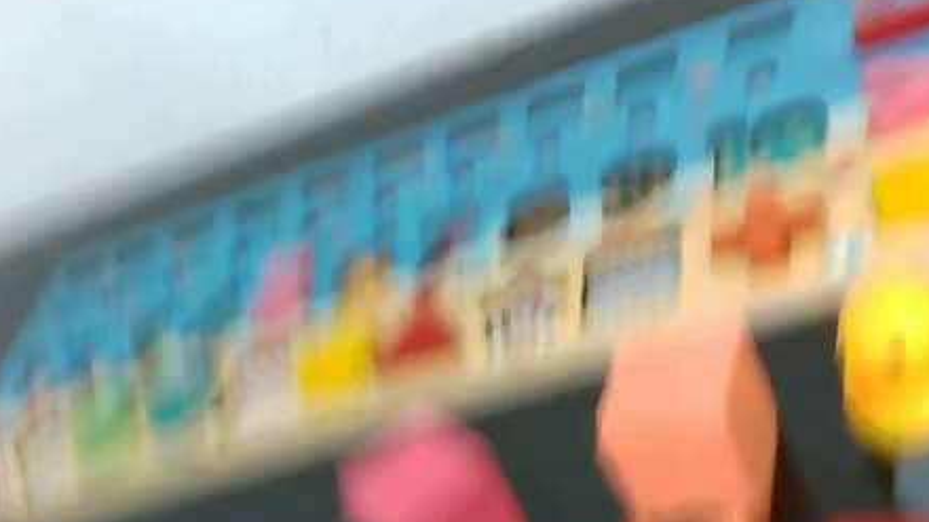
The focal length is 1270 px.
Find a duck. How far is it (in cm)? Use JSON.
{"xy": [904, 326], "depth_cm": 27.1}
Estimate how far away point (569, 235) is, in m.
0.398
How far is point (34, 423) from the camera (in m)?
0.497
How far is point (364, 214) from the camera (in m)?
0.473
